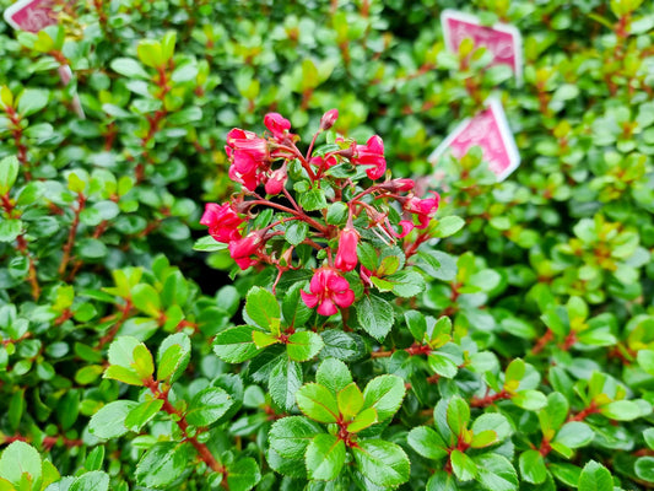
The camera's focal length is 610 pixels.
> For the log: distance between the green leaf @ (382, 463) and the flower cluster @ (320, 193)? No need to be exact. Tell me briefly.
The flower cluster @ (320, 193) lies at a distance from the green leaf @ (382, 463) of about 9 cm.
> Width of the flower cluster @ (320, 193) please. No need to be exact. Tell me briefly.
To fit around the flower cluster @ (320, 193), the fingers should spread 8 cm.
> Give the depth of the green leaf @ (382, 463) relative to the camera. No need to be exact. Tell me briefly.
Measured from the camera, the green leaf @ (382, 463) is 19 cm away.
